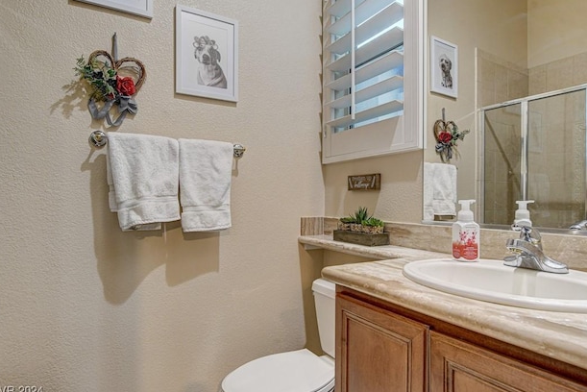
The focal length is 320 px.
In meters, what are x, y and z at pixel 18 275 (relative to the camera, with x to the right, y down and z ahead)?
(-0.99, 0.29, 1.18)

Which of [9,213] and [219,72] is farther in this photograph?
[219,72]

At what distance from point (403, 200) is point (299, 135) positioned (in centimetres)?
66

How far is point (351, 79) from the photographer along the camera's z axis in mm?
1616

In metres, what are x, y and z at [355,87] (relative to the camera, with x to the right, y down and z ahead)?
(0.32, -0.55, 1.66)

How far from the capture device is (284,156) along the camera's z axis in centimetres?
172

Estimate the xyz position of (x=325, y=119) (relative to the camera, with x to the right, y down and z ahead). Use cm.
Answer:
(18, -43, 181)

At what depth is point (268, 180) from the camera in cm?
166

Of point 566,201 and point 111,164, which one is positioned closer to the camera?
point 566,201

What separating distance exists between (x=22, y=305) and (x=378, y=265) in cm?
127

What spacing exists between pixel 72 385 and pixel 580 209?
1833 mm

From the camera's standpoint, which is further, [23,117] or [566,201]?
[23,117]

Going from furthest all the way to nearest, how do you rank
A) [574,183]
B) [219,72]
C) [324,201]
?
[324,201]
[219,72]
[574,183]

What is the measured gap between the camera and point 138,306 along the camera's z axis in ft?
4.49

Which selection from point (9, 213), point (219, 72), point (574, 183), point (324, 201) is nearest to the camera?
point (574, 183)

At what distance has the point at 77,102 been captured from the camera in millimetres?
1273

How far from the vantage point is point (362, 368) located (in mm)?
849

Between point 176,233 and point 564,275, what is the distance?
136cm

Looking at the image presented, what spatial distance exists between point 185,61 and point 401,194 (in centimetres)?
113

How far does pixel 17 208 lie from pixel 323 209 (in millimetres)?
1346

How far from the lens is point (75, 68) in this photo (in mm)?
1265

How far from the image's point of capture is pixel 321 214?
6.06 ft

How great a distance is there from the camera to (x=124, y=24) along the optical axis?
1353 mm
